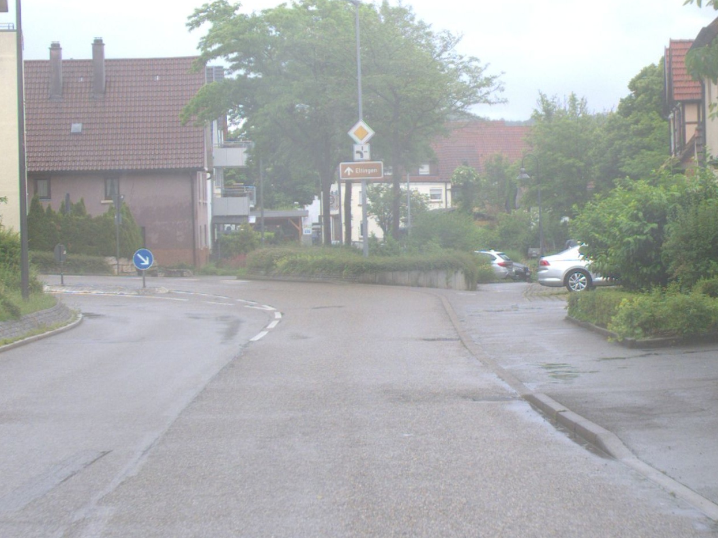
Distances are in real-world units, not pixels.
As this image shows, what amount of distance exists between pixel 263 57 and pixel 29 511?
5470 cm

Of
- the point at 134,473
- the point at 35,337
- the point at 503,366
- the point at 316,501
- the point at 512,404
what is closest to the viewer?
the point at 316,501

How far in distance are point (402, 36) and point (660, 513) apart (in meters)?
51.3

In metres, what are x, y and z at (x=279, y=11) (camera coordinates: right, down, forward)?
(-2.65, -8.56, 66.09)

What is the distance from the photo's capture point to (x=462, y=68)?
60.4m

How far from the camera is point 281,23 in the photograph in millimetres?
65578

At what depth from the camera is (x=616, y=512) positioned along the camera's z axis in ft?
37.6

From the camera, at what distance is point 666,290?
97.8 ft

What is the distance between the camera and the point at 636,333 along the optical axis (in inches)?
1024

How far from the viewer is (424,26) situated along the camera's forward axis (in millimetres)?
71340

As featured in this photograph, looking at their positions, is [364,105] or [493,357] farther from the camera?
[364,105]

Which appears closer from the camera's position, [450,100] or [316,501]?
[316,501]

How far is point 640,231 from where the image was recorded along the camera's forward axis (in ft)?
96.1

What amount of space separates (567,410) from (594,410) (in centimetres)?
24

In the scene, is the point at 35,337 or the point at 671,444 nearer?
the point at 671,444

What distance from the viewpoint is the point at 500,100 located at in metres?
60.5

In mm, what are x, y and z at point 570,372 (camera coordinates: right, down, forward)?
(2414, 1177, 22483)

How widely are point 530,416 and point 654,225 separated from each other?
12.2 m

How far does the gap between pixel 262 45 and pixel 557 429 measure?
49.5 metres

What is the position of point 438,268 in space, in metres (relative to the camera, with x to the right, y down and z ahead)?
(2.36, -0.01, 58.87)

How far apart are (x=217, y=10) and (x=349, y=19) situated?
4.92 m

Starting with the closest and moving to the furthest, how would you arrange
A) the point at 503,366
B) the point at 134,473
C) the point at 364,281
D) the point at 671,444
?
the point at 134,473, the point at 671,444, the point at 503,366, the point at 364,281

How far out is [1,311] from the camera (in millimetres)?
33170
